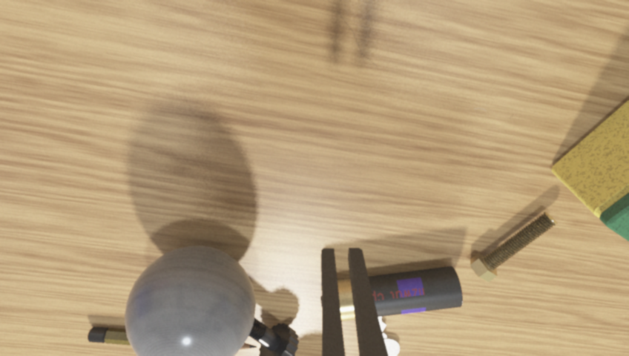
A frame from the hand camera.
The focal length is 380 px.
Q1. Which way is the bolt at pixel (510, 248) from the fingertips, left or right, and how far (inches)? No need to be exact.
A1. right 3 inches

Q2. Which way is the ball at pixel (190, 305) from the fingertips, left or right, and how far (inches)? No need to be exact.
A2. left 2 inches

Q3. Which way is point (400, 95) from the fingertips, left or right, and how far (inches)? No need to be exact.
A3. right 1 inch

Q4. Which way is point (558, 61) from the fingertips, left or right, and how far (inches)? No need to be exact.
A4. right 3 inches

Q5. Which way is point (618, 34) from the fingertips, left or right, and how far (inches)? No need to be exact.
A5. right 4 inches

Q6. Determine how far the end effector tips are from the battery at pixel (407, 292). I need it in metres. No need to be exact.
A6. about 0.07 metres

